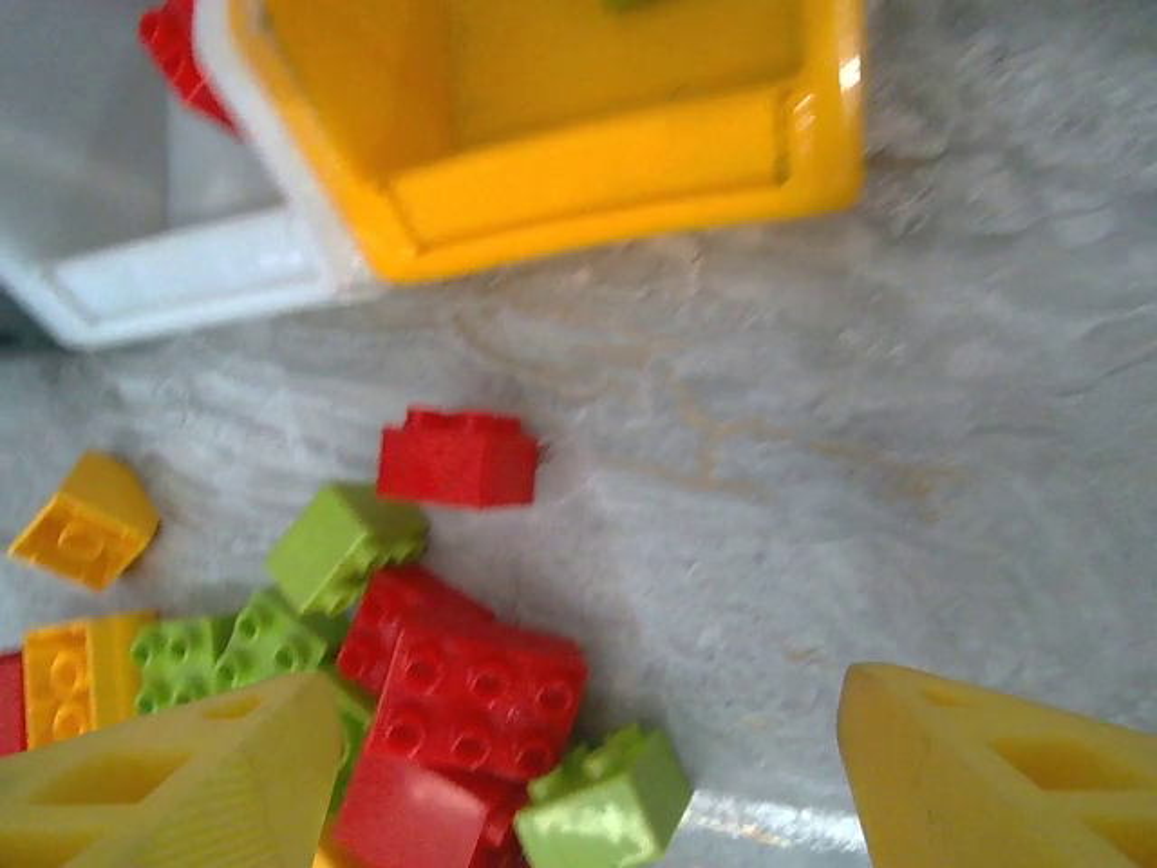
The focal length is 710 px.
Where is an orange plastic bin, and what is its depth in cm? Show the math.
Location: (555, 167)
Edges: (297, 141), (861, 141)
Span in the image = 861 − 297 = 564 px
Physical span ≈ 12.1 cm
Distance = focal length × physical span / span in the image = 710 × 12.1 / 564 = 15.2 cm
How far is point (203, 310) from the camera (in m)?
0.206
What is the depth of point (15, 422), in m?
0.283
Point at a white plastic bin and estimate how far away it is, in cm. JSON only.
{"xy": [141, 176], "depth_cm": 24.6}
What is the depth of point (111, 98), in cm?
23.7
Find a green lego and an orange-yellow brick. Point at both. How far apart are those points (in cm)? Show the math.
Green lego: at (351, 532), depth ≈ 18.5 cm
Orange-yellow brick: at (98, 523), depth ≈ 23.5 cm
Difference across the image ≈ 10.2 cm
Depth difference = 23.5 − 18.5 = 5.0 cm
Straight-line distance = √(difference across the image² + depth difference²) = √(10.2² + 5.0²) = 11.4 cm
